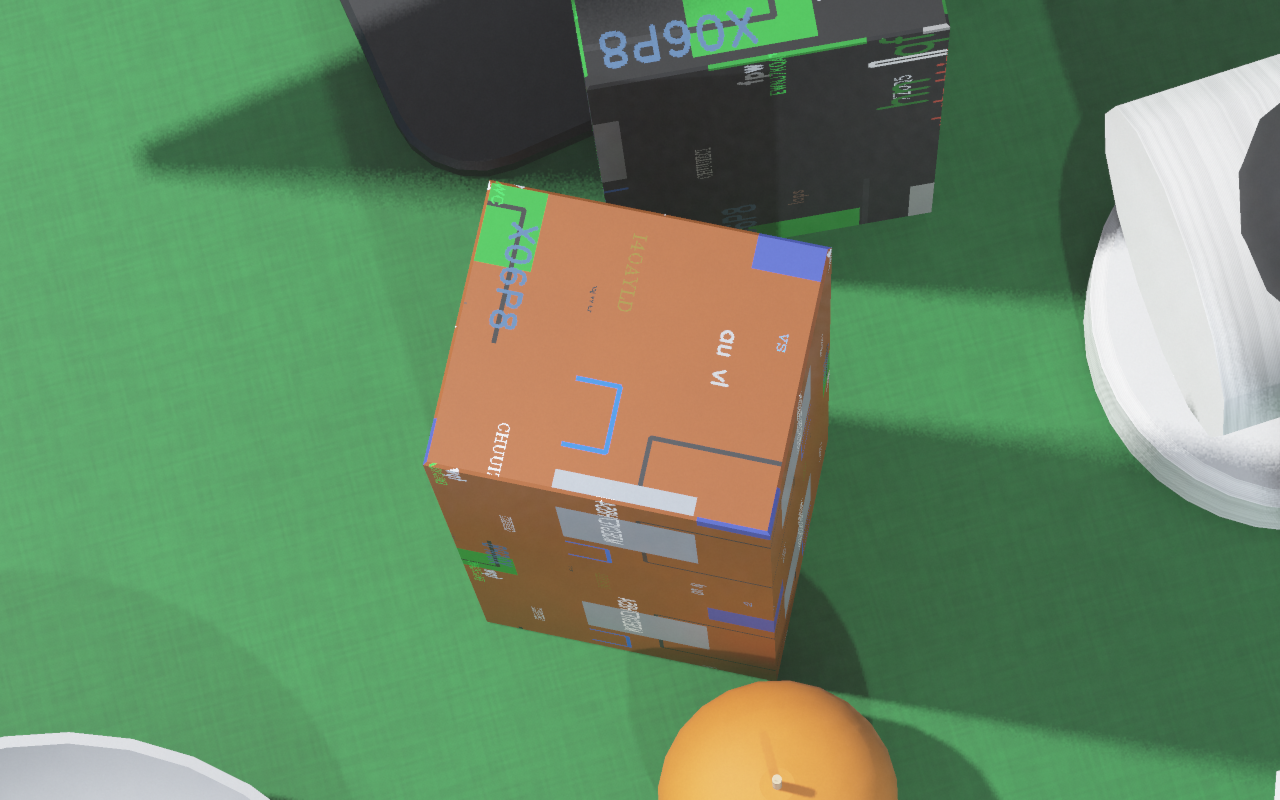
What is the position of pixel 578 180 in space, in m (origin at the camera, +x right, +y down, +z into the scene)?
(-0.017, -0.062, 1.176)

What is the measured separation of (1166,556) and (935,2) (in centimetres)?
20.5

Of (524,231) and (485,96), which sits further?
(485,96)

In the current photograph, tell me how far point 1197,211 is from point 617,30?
0.147 meters

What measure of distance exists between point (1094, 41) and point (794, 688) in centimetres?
21.5

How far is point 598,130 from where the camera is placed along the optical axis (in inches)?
41.14

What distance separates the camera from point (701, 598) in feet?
3.423

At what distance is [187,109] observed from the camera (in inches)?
46.69

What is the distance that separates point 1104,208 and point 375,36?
0.211 m

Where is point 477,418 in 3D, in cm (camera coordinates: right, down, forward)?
(-3.7, 0.4, 95.8)

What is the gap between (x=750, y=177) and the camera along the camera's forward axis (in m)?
1.107

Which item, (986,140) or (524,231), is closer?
(524,231)

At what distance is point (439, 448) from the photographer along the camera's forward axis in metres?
0.956

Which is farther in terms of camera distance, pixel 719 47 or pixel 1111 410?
pixel 1111 410

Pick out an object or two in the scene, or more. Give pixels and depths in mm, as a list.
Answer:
- box (766, 108): 1051 mm

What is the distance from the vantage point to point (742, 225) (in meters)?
1.150

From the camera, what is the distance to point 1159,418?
1.118 m

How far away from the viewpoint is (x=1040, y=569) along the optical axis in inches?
45.09
